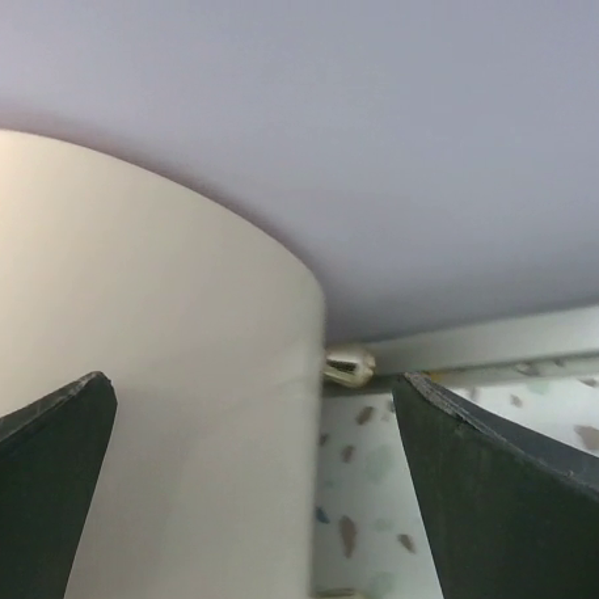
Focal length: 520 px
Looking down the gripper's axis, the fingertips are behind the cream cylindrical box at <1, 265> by 0.04 meters.
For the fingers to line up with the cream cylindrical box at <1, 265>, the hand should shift 0.08 meters to the left.
